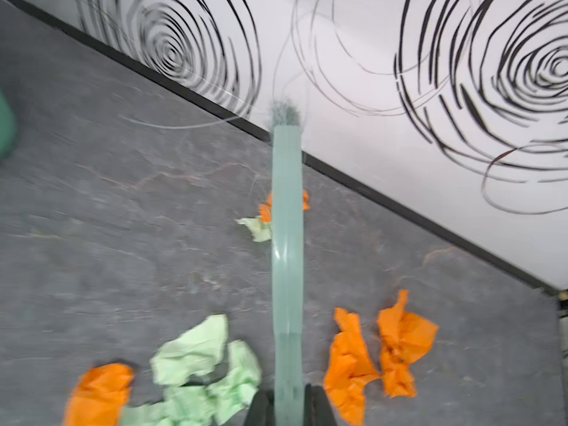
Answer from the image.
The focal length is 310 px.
- Guess how far pixel (540, 73) is from the lens.
(1) 32.7 cm
(2) 19.7 cm
- (1)
- Pixel (156, 326) and pixel (244, 231): which is further from the camera?
(1) pixel (244, 231)
(2) pixel (156, 326)
- (1)
- How far from the camera would you say pixel (455, 384) is?
(1) 62.6 cm
(2) 37.4 cm
- (2)
- From the camera, how far is pixel (495, 318)?
(1) 29.3 cm
(2) 19.7 cm
(3) 43.5 cm
- (3)
- Say the depth of pixel (128, 150).
(1) 6.5 cm
(2) 22.6 cm
(3) 42.1 cm
(4) 12.1 cm
- (3)
